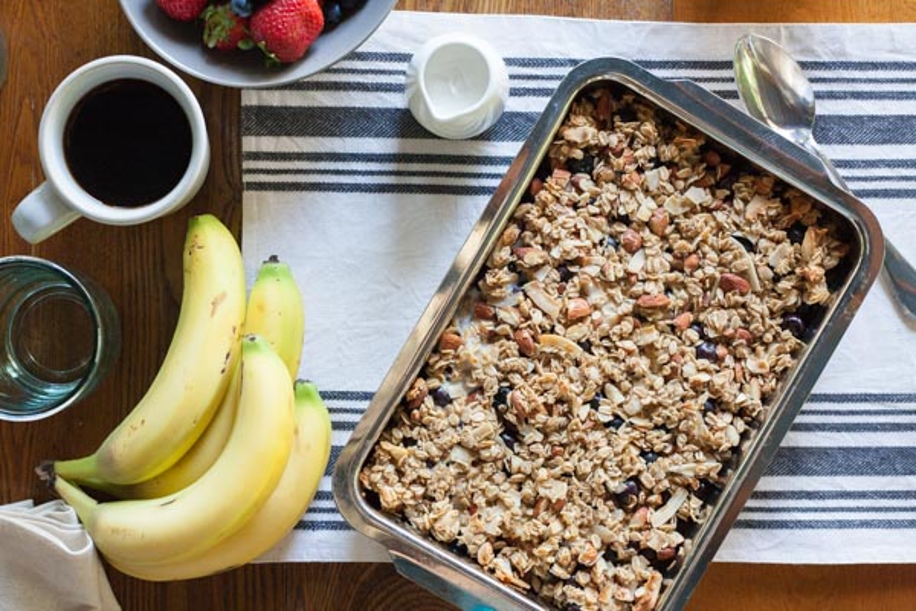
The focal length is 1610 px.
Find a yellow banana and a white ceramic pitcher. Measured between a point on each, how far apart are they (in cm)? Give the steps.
Yellow banana: at (182, 367), depth ≈ 95.4 cm
White ceramic pitcher: at (457, 86), depth ≈ 101.3 cm
Difference in the image plane ≈ 23.9 cm
Depth difference = 101.3 - 95.4 = 5.9 cm
Total distance = √(difference in the image plane² + depth difference²) = √(23.9² + 5.9²) = 24.6 cm
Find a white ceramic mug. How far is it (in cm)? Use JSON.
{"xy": [63, 182], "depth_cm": 95.9}
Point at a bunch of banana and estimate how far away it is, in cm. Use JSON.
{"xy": [222, 454], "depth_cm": 95.6}
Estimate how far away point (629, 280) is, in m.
0.96
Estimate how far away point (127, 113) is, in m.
0.98
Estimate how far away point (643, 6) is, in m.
1.05
